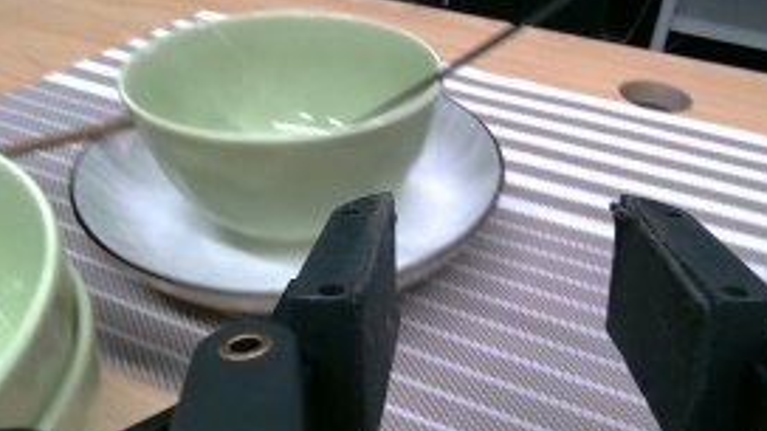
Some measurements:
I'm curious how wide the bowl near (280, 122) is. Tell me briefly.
About 9.9 cm across.
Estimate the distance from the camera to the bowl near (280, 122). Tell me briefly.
29.4 cm.
